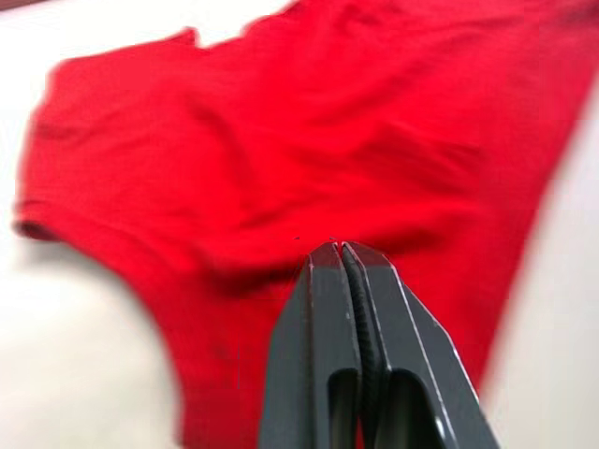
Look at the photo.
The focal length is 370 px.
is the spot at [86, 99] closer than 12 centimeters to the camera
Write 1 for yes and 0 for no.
0
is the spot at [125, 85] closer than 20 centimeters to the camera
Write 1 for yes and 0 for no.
0
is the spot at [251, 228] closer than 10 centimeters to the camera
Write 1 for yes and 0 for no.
0
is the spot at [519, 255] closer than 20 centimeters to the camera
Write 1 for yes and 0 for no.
1
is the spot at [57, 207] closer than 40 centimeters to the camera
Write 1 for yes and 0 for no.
1
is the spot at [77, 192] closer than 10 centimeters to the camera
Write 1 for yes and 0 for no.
0
